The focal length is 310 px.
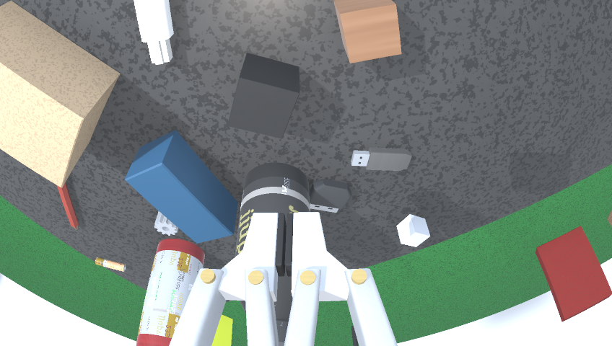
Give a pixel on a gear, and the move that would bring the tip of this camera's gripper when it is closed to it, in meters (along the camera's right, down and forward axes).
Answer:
(164,225), offset (-0.120, 0.030, 0.146)

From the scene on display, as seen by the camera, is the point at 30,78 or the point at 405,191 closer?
the point at 30,78

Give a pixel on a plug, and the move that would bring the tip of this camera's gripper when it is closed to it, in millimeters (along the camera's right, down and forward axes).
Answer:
(155, 28), offset (-75, -96, 33)

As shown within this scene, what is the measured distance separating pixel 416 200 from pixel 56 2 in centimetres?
32.5

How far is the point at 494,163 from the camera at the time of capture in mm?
245

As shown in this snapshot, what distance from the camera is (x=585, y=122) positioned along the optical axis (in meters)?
0.21

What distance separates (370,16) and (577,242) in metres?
2.85

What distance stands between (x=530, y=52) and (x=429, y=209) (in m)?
0.17

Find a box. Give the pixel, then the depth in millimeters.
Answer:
(47, 94), 123 millimeters

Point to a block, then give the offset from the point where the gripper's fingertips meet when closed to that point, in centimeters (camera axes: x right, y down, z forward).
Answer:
[183,188], offset (-7.7, -0.6, 9.1)

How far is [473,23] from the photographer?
0.514 ft

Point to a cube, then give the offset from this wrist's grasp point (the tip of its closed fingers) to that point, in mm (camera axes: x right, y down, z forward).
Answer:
[265, 96], offset (-14, -57, 47)

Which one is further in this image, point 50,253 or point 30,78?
point 50,253

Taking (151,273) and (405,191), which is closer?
(405,191)

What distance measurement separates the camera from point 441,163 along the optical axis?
24.3 cm

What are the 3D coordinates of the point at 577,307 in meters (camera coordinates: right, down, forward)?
(2.050, 1.016, 1.552)

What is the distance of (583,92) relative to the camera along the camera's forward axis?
0.611 ft

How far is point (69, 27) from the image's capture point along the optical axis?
143mm

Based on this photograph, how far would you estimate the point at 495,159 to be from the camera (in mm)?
242

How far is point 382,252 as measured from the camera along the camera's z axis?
13.58 inches

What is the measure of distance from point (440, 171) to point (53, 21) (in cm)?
31.7

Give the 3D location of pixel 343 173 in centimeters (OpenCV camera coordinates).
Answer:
(3.0, 0.0, 24.8)

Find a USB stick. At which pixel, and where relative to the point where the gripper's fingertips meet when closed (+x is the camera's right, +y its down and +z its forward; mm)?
(382, 158), offset (64, -27, 117)
